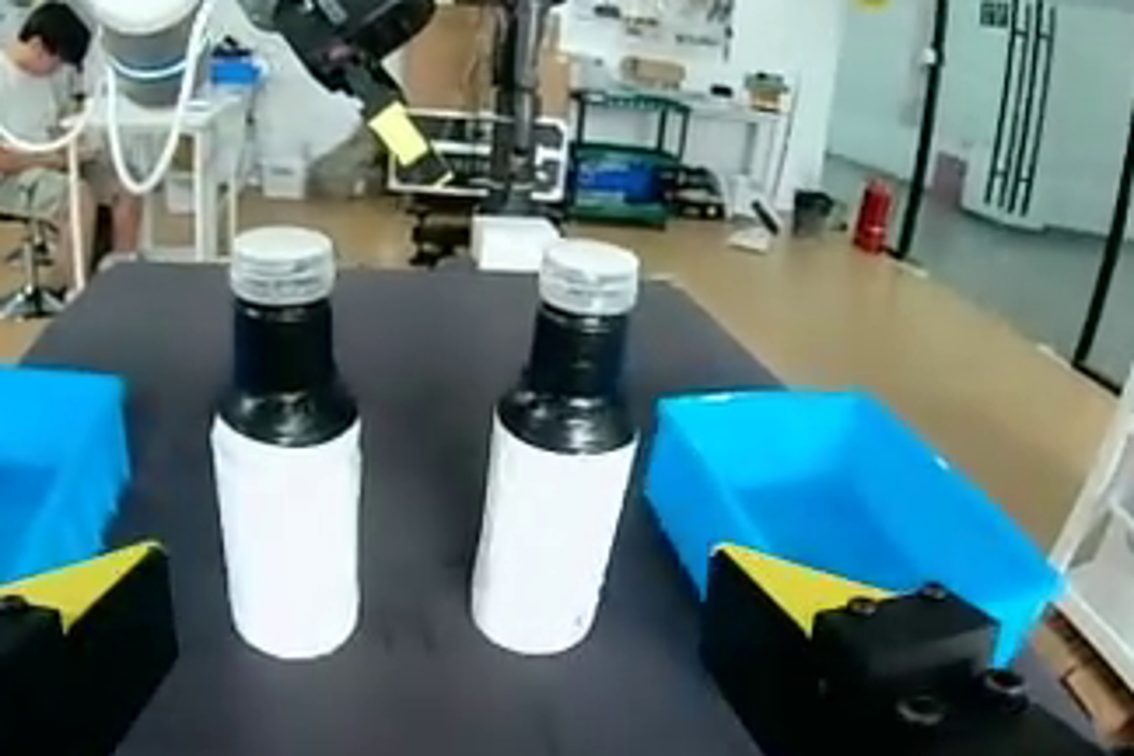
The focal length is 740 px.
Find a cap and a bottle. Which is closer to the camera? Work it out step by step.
Cap: at (281, 267), depth ≈ 26.1 cm
Bottle: at (561, 460), depth ≈ 29.2 cm
Comparison: 26.1 < 29.2
Closer to the camera: cap
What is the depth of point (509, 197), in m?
2.79
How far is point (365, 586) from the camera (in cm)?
37.2
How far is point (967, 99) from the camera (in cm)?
338.8
